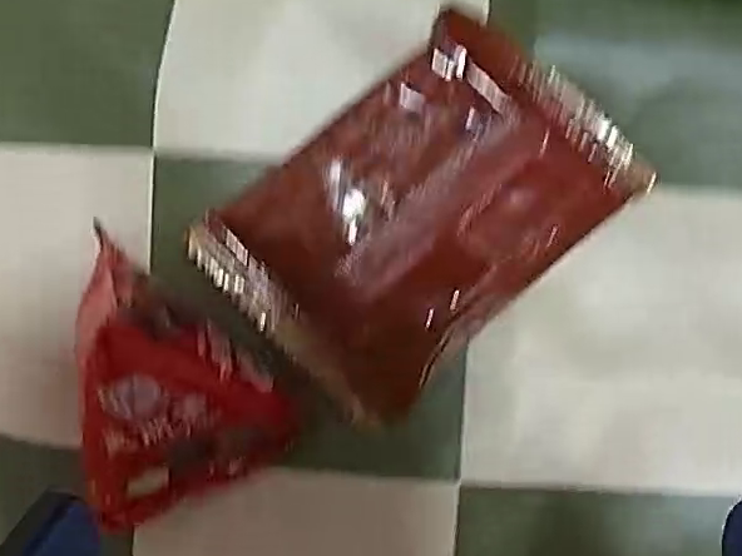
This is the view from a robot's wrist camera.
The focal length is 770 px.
(1) Say the depth of the small red packet at (182, 415). [inches]
Solution: about 6.0 in
(2) How much distance separates the camera from the dark red packet at (474, 165)? [inches]
Solution: about 6.7 in
(3) Please work out how wide the dark red packet at (474, 165) is. [inches]
Solution: about 2.2 in
(4) How long is the dark red packet at (474, 165) at its longest point? [inches]
Solution: about 3.5 in
